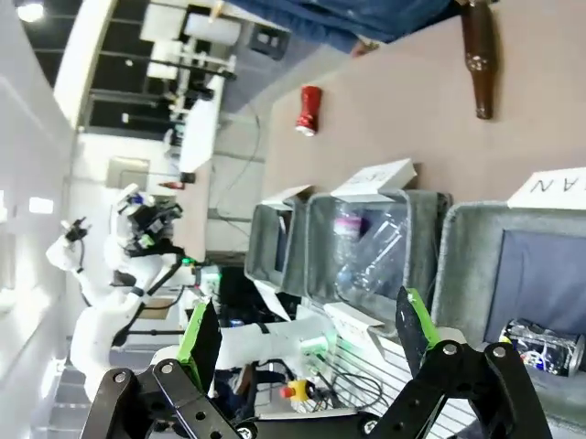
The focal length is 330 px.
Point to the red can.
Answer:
(309,110)

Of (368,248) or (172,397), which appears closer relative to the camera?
(172,397)

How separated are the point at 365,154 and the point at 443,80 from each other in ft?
0.782

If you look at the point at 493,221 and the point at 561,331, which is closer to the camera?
the point at 561,331

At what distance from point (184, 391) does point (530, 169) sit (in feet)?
1.467

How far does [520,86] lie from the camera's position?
34.9 cm

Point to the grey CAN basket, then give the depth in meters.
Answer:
[462, 251], 0.394 meters

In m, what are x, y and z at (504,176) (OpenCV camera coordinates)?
(0.297, -0.071, 0.385)

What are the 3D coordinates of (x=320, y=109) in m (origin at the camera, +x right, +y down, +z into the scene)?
(0.092, -0.320, 0.856)

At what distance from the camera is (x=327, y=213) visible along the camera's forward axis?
0.657m

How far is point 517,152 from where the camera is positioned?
36.3 centimetres

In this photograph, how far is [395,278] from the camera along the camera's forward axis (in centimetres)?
55.2

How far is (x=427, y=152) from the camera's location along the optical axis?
540 mm

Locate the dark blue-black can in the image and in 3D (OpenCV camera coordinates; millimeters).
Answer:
[542,346], at (294, 136, 286)

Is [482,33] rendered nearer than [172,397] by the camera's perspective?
No

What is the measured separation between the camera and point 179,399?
87mm

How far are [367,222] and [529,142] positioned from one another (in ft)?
1.078

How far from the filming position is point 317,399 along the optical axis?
0.900 metres

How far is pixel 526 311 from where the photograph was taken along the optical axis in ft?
1.100

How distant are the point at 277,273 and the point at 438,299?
55.3 centimetres
